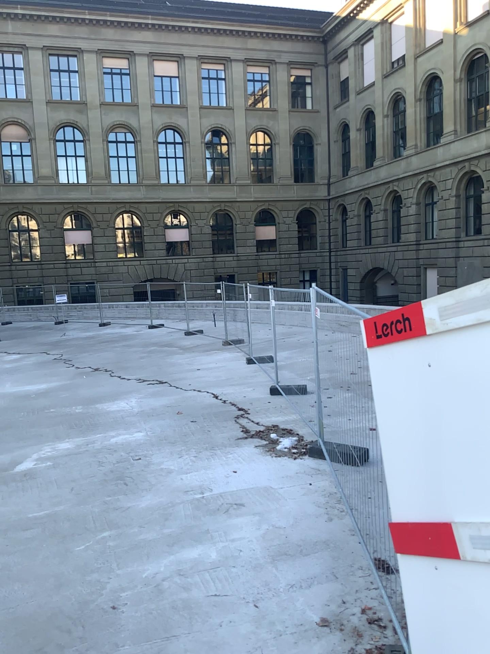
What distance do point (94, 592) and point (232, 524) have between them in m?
1.31

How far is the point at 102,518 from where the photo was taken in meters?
4.88

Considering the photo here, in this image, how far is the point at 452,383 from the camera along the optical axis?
2.21 meters

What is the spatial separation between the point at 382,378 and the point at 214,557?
2.42 metres

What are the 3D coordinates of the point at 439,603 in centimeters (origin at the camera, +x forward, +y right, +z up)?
(236, 85, -124)

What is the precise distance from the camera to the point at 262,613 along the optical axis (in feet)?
11.9

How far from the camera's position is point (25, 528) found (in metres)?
4.73

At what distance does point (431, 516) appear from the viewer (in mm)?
2365

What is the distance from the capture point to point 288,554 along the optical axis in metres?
4.27

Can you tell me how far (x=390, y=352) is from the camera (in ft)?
8.49

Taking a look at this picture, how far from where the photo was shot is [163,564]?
418 centimetres

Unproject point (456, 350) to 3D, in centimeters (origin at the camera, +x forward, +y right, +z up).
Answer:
(218, 86, -12)

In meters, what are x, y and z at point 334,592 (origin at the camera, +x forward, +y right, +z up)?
(3.80, 0.64, -1.92)

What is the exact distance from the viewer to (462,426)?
2170 millimetres
